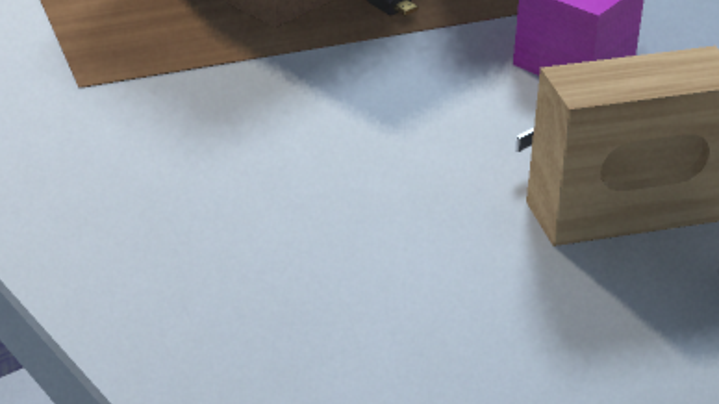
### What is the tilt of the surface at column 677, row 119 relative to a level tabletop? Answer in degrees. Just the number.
90

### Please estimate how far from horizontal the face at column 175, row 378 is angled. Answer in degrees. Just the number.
0

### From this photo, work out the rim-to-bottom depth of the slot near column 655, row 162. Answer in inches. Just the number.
0.2

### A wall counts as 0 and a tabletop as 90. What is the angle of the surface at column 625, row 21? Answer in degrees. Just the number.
0

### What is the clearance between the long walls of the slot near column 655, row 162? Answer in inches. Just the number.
0.8

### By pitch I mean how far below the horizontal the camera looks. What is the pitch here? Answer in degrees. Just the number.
36

